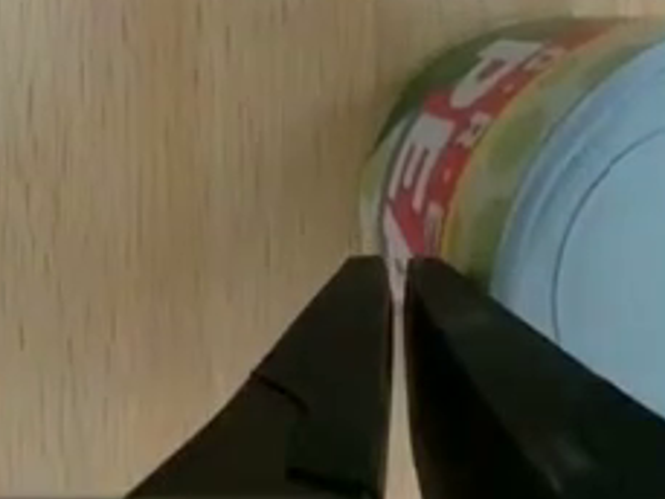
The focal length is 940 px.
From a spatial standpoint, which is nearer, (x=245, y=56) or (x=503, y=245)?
(x=503, y=245)

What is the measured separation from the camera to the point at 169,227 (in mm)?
149

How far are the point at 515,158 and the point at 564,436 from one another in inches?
1.84

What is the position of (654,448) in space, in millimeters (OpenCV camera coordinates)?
(22, 14, 67)

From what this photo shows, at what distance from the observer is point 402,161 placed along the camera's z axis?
139mm

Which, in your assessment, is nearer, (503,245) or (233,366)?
(503,245)

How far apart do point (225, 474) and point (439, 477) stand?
3.4 centimetres

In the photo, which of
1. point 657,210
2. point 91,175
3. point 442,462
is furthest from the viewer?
point 91,175

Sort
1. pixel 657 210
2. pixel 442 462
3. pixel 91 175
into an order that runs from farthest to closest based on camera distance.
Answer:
1. pixel 91 175
2. pixel 657 210
3. pixel 442 462

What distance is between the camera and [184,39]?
0.143 meters

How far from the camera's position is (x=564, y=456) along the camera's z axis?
6.6 centimetres

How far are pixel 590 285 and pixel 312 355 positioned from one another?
1.72 inches

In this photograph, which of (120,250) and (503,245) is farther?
(120,250)

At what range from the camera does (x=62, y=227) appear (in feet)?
0.477

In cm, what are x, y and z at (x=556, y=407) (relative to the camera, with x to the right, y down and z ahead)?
(1.7, 1.2, 7.3)

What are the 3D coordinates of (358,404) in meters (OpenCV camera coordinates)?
(0.002, 0.011, 0.073)

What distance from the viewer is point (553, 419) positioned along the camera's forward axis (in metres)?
0.071

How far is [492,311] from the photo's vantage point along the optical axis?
0.092 metres

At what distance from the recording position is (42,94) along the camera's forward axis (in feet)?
0.461

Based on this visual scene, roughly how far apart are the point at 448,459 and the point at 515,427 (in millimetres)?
19

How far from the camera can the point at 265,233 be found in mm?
153
